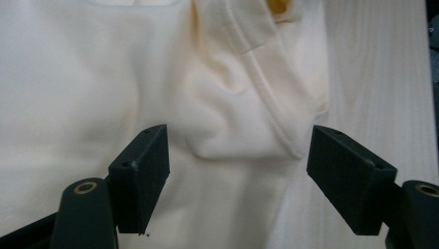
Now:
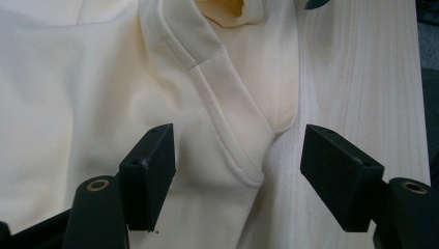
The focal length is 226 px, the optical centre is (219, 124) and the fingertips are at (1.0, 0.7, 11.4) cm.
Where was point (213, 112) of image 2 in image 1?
[264, 92]
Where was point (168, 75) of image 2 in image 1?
[220, 58]
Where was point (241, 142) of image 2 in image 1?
[291, 118]
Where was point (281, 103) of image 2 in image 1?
[314, 91]
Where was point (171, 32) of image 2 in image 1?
[233, 18]
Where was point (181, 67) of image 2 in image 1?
[234, 52]
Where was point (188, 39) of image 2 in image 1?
[247, 26]
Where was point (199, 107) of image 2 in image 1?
[249, 88]
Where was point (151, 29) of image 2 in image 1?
[213, 15]
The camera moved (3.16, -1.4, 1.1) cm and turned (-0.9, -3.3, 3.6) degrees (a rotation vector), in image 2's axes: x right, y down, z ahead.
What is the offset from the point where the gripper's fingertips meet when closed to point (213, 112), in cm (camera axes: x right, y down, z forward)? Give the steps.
In image 1: (264, 92)
Lens distortion: small
Corrected for the turn = (264, 92) rotated by (0.9, 3.3, -3.6) degrees = (276, 85)
Parallax in x = 276 - 213 = 63 px
Pixels from centre = 276 - 219 = 57 px
Depth = (focal length · move right - pixels from centre · move ahead) / parallax = (226 · 3.16 - 57 · 1.1) / 63 = (714.16 - 62.7) / 63 = 651.46 / 63 = 10.3 cm
Right of the camera = (x - centre x) · depth / focal length = (213 - 219) · 10.3 / 226 = -0.3 cm
Down from the camera = (y - centre y) · depth / focal length = (112 - 124) · 10.3 / 226 = -0.5 cm
From the fingertips = (right, down, depth) - fingertips = (-0.3, -0.5, 10.3) - (1.0, 0.7, 11.4) = (-1.3, -1.2, -1.1) cm
Would closing now pinch that exact spot? maybe
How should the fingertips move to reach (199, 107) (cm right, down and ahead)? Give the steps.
In image 1: (249, 88)
Lens distortion: small
Corrected for the turn = (249, 88) rotated by (0.9, 3.3, -3.6) degrees = (260, 82)
Parallax in x = 260 - 199 = 61 px
Pixels from centre = 260 - 219 = 41 px
Depth = (focal length · move right - pixels from centre · move ahead) / parallax = (226 · 3.16 - 41 · 1.1) / 61 = (714.16 - 45.1) / 61 = 669.06 / 61 = 11.0 cm
Right of the camera = (x - centre x) · depth / focal length = (199 - 219) · 11.0 / 226 = -1.0 cm
Down from the camera = (y - centre y) · depth / focal length = (107 - 124) · 11.0 / 226 = -0.8 cm
From the fingertips = (right, down, depth) - fingertips = (-1.0, -0.8, 11.0) - (1.0, 0.7, 11.4) = (-2.0, -1.5, -0.4) cm
Would closing now pinch that exact spot? maybe
